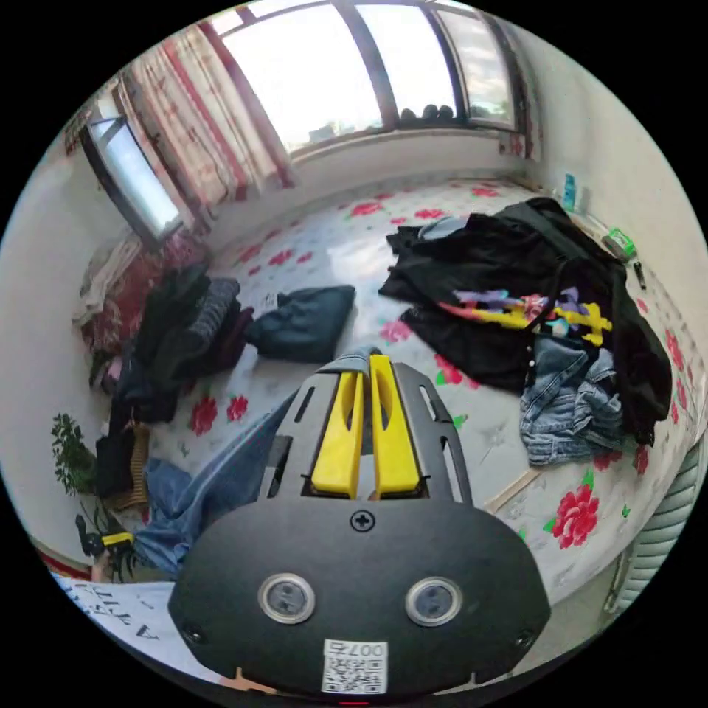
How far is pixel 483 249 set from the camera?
0.440m

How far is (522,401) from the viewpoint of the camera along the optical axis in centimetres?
34.6

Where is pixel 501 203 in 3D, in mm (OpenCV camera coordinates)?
(812, -889, 791)

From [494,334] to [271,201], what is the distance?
165.5 cm

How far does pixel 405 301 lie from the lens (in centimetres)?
58.3

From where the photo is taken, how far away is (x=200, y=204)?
1.031 meters

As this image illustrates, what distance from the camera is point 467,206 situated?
81.7cm

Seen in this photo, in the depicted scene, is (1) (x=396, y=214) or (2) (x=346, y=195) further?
(2) (x=346, y=195)

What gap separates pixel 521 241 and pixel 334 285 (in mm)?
602

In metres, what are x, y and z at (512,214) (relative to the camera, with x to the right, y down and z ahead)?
(0.464, -0.434, 0.418)

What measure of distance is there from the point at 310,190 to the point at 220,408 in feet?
4.957

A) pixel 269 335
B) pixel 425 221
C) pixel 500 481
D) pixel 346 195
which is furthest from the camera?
pixel 346 195

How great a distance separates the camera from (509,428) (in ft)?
1.129

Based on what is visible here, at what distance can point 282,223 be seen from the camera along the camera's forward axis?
128.0 cm

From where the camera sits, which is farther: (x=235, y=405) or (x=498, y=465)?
(x=235, y=405)

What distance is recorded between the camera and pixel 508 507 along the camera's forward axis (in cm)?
26.8

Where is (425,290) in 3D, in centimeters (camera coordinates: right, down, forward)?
(18.8, -19.3, 52.7)

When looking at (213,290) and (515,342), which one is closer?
(515,342)

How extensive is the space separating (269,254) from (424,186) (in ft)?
3.664

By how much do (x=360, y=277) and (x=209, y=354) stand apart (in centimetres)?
56.4

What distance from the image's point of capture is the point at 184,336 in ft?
1.517

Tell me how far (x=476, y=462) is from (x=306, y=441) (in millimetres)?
398

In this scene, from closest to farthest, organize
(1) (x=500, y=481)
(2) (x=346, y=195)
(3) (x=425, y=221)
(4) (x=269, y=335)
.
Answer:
(1) (x=500, y=481) → (4) (x=269, y=335) → (3) (x=425, y=221) → (2) (x=346, y=195)
